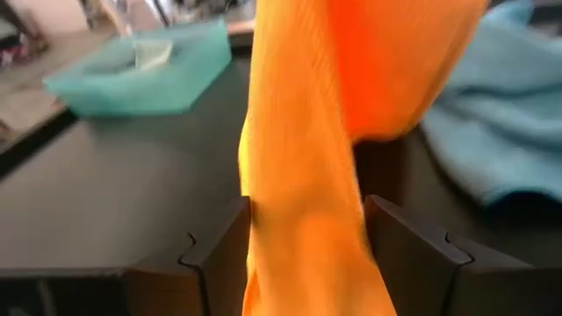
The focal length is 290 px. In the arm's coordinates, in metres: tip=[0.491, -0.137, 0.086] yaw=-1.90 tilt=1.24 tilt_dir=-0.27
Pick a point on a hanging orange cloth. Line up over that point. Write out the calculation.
Hanging orange cloth: at (306, 175)
Where the gripper would land: (309, 209)
Offset right in the picture ≈ 0.001 m
Offset up in the picture ≈ 0.003 m
Picture right, in the arm's axes = (cos(yaw), sin(yaw)) = (cos(-1.90), sin(-1.90)) = (-0.323, -0.946)
Picture up, in the arm's axes = (-sin(yaw), cos(yaw)) = (0.946, -0.323)
Move = offset right × picture right + offset up × picture up = 0.001 × (-0.323, -0.946) + 0.003 × (0.946, -0.323) = (0.003, -0.002) m
Target = tip + move = (0.491, -0.137) + (0.003, -0.002) = (0.494, -0.139) m
Length of the move = √(0.003² + (-0.002)²) = 0.004 m
Already lined up (within 0.02 m)? 0.004 < 0.02, so yes
